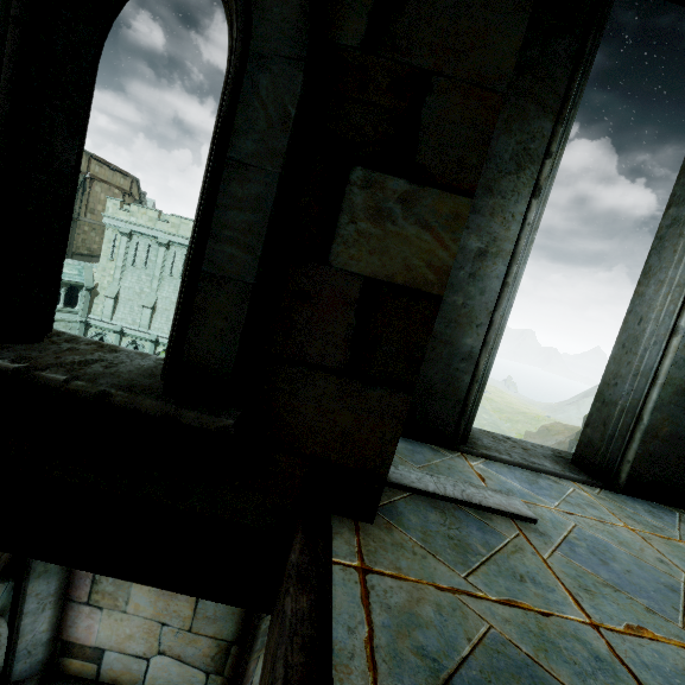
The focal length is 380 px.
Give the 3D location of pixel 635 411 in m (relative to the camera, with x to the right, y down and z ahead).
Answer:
(2.32, 0.54, 3.10)

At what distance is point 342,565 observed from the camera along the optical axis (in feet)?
4.77

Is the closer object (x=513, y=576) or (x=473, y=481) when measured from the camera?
(x=513, y=576)

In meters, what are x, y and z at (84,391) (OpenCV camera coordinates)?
(-0.99, 0.18, 1.43)

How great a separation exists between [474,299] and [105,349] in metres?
2.43

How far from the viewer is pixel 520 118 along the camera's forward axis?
8.78 ft

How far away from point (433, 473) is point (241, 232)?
1.92 metres

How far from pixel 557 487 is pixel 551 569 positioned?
123 cm

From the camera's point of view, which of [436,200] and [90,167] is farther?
[90,167]

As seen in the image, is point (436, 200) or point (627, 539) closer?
point (436, 200)

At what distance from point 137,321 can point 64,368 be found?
36.8m

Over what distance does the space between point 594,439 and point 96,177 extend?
45.0 meters

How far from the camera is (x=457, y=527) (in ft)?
6.40

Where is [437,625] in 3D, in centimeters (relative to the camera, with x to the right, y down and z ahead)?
(32, 95, 131)

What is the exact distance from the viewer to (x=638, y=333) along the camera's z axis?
3.14m

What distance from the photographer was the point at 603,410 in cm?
328

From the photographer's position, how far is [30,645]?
129 inches

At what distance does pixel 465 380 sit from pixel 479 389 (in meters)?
0.19

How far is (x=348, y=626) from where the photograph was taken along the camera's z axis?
3.96 feet

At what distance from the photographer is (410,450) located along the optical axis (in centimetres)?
279

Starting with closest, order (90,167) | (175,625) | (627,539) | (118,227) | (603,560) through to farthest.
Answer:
(603,560) < (627,539) < (175,625) < (118,227) < (90,167)

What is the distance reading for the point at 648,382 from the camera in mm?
3052

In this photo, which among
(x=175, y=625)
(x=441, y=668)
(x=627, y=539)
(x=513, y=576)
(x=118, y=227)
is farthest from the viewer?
(x=118, y=227)
